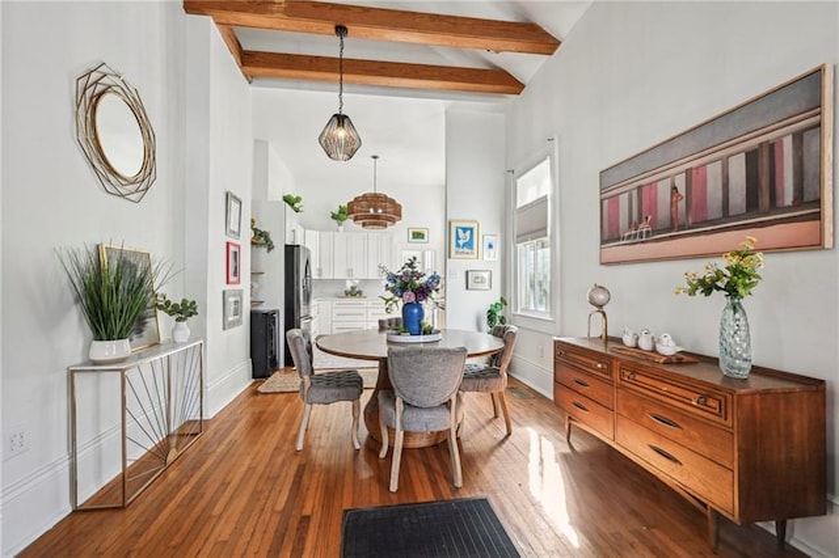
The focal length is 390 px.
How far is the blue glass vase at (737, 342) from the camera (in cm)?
173.2
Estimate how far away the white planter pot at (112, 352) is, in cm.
213.9
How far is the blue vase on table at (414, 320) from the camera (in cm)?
295.5
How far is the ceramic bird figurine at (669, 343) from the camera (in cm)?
211.1
